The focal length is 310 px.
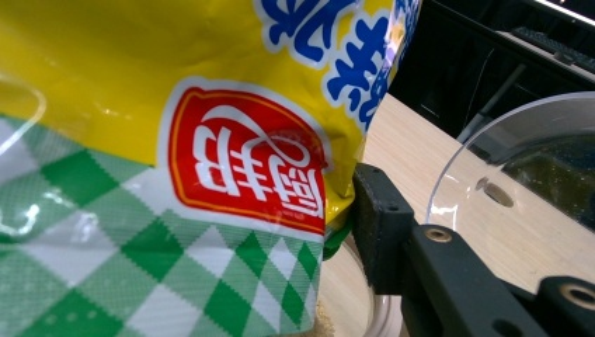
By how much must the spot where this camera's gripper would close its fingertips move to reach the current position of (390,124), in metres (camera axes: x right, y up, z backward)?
(0.137, 0.078, -0.358)

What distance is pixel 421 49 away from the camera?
5.917 feet

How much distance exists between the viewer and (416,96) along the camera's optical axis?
5.993 feet

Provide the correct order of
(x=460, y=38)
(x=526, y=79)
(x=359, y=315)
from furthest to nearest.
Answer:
(x=460, y=38)
(x=526, y=79)
(x=359, y=315)

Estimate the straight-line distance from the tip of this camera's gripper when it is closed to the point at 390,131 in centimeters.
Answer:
36.8

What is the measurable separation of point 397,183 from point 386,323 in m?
0.178

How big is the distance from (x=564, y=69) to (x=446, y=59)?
73.4cm

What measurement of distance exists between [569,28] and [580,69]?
1.429 feet

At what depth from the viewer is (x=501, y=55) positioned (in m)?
1.513

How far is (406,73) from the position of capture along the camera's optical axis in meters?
1.886

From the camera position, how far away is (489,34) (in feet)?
3.644

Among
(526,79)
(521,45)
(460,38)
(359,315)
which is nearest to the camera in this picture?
(359,315)

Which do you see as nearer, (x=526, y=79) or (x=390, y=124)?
(x=390, y=124)

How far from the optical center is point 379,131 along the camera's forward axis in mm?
437

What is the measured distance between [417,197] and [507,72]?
1575 millimetres

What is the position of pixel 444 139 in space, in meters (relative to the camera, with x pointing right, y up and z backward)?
(0.241, 0.048, -0.495)

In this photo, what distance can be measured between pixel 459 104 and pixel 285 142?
1984 mm

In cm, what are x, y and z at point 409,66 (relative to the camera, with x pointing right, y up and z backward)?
(69.8, 63.4, -187.6)

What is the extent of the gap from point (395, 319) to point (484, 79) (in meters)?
1.778

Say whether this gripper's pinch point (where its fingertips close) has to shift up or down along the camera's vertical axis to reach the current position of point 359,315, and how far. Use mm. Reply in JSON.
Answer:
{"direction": "down", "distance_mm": 95}

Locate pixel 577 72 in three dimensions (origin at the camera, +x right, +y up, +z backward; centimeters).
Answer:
(92.4, 31.9, -99.5)

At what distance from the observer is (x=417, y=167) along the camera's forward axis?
0.398 meters

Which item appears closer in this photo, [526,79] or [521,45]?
[521,45]

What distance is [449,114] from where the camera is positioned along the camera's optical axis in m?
1.837

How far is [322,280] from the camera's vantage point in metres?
0.226

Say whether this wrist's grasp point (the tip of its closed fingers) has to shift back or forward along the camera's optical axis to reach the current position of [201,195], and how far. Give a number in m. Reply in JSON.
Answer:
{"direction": "back", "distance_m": 0.055}

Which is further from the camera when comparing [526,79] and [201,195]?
[526,79]
